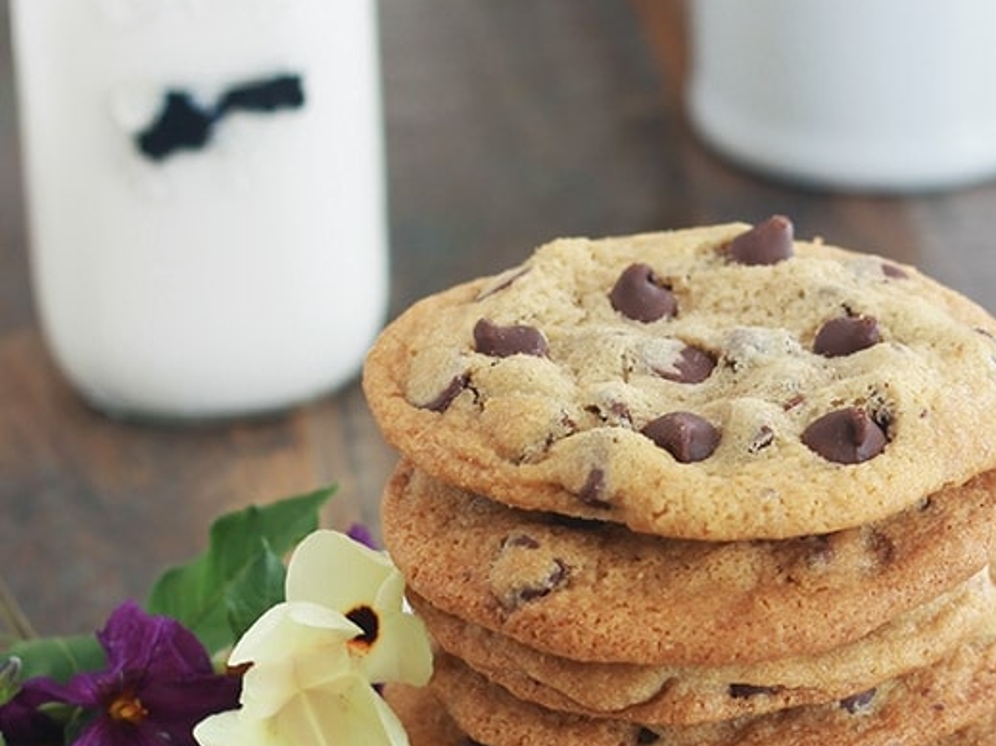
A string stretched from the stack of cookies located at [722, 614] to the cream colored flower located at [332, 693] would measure 6.5cm.
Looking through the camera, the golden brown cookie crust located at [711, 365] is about 55.5cm away.
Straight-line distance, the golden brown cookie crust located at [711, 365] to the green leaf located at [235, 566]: 8.9cm.
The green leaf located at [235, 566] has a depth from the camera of 60.0cm.
